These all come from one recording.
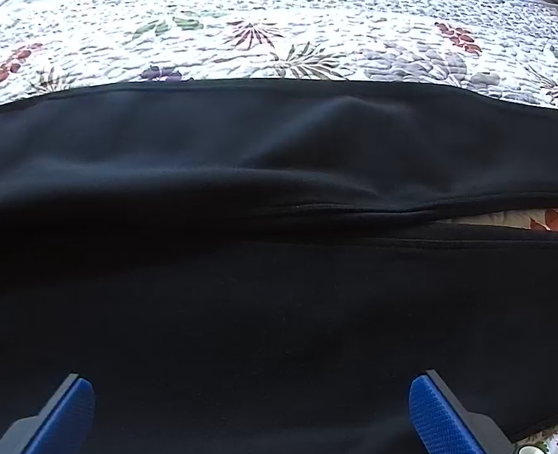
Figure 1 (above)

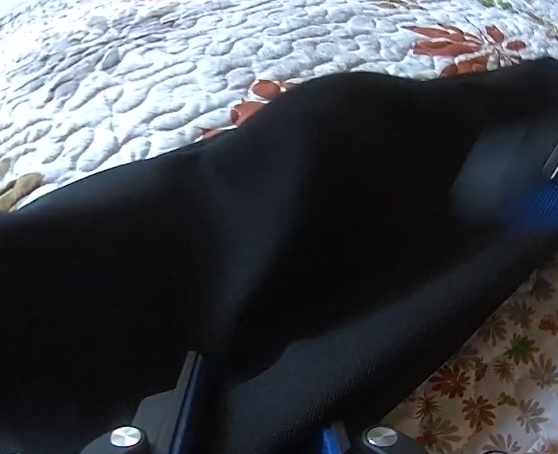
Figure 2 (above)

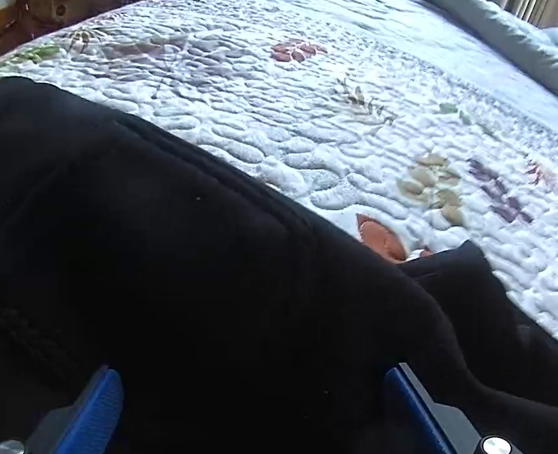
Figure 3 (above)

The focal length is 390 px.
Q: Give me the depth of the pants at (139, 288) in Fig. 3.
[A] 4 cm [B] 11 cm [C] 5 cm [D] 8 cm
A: [B] 11 cm
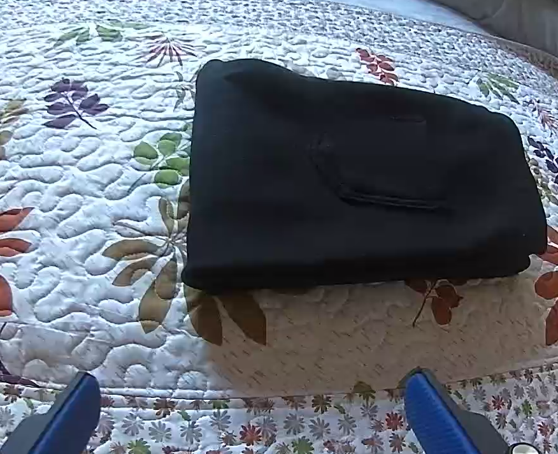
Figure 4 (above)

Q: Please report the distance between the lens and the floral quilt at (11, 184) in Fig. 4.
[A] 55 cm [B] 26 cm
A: [B] 26 cm
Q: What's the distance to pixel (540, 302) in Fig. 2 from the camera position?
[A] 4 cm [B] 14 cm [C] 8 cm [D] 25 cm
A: [B] 14 cm
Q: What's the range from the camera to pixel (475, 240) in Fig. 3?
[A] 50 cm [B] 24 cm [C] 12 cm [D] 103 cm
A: [B] 24 cm
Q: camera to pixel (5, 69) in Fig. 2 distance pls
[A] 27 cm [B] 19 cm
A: [A] 27 cm
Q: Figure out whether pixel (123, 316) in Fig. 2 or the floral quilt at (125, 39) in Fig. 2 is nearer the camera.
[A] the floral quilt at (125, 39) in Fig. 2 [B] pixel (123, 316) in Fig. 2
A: [B] pixel (123, 316) in Fig. 2
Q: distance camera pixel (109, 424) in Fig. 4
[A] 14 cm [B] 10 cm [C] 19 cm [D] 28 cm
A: [C] 19 cm
